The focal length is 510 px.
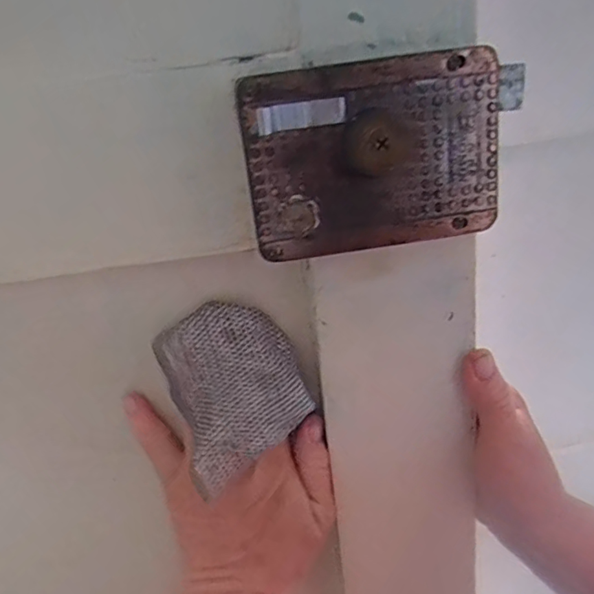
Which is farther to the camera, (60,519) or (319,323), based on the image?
(60,519)

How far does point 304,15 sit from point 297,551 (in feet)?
0.930

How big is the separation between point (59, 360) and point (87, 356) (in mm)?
16

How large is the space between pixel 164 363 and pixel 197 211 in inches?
3.34

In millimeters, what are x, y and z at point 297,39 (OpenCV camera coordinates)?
(0, -121, 241)

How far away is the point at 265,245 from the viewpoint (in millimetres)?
244

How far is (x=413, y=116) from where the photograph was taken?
0.230m

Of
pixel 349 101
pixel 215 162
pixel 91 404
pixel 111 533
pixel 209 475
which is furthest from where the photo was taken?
pixel 111 533

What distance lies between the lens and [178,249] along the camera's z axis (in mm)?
266

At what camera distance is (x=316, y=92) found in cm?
22.2

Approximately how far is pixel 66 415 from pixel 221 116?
0.201 metres

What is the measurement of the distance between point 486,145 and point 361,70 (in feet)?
0.226

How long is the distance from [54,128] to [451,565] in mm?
361

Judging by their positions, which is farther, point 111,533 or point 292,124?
point 111,533

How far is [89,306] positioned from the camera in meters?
0.288

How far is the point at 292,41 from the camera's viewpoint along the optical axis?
24.1cm

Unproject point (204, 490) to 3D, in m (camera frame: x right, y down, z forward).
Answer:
(-0.050, 0.105, 0.278)

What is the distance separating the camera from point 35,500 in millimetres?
332

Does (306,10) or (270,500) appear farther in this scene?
(270,500)

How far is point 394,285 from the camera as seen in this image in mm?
282

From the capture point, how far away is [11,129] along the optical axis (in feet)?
0.840

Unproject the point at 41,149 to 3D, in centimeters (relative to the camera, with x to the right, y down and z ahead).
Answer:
(-12.8, -7.4, 25.7)

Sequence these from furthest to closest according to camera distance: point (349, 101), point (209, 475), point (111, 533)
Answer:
point (111, 533), point (209, 475), point (349, 101)
